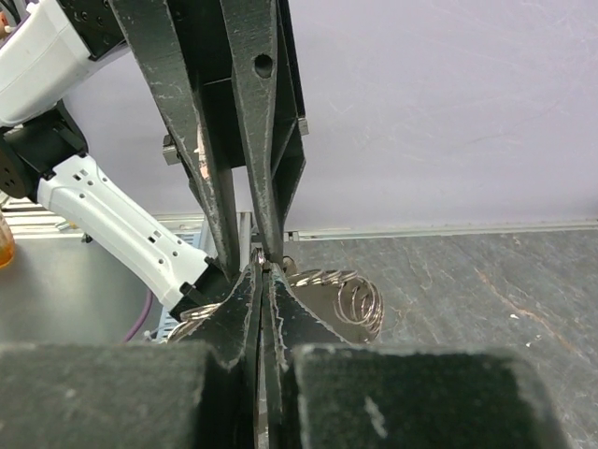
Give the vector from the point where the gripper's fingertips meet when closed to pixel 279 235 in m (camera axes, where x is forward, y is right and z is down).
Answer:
(0.008, 0.006, -0.013)

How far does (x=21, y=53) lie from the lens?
0.31 m

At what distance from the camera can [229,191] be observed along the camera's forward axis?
6.88 inches

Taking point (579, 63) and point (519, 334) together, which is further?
point (579, 63)

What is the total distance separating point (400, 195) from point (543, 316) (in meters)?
0.30

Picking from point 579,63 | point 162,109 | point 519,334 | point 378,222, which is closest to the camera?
point 162,109

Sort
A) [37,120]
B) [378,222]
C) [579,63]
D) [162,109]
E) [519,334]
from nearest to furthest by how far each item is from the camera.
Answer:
[162,109] → [37,120] → [519,334] → [579,63] → [378,222]

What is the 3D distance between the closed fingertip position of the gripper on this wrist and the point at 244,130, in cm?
5.5

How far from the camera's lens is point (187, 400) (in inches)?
1.24

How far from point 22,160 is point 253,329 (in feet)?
1.34

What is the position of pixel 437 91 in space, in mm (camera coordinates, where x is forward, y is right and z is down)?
(659, 219, -211)

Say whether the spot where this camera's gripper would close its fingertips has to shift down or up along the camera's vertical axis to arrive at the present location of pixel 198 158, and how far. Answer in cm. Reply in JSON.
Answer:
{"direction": "up", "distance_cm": 4.3}

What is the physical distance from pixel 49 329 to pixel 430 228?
652mm

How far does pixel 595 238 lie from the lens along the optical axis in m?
0.74

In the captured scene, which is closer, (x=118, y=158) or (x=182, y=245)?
(x=182, y=245)

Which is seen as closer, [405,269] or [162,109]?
[162,109]

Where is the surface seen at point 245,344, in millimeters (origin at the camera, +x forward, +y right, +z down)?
(76, -10, 23)

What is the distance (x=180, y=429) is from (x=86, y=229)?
17.85 inches

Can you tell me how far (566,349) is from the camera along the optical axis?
1.836 ft

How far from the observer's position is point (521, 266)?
68.2cm

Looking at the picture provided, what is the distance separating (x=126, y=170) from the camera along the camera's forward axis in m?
0.70

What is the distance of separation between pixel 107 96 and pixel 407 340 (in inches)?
22.76

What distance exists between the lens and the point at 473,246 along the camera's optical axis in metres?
0.72

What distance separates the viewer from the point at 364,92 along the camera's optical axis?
650 mm

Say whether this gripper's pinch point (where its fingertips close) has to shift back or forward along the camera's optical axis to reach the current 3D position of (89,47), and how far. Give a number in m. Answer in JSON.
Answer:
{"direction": "forward", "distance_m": 0.129}

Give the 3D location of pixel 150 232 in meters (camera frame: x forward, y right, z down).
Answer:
(0.433, -0.163, 0.009)

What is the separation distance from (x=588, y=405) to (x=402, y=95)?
18.92 inches
